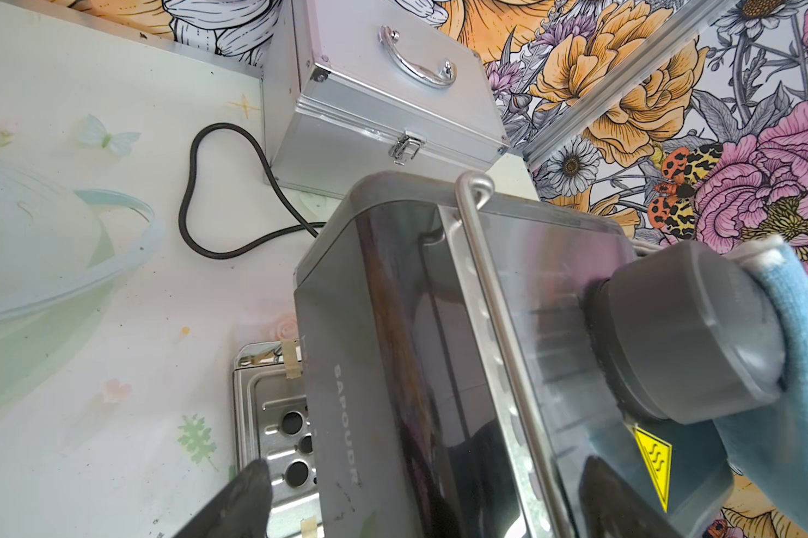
[INFO] gripper approach offset of the cloth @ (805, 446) (inches): 1.6
[INFO] the cloth L-R distance from jaws (inches; positive means left): -6.1
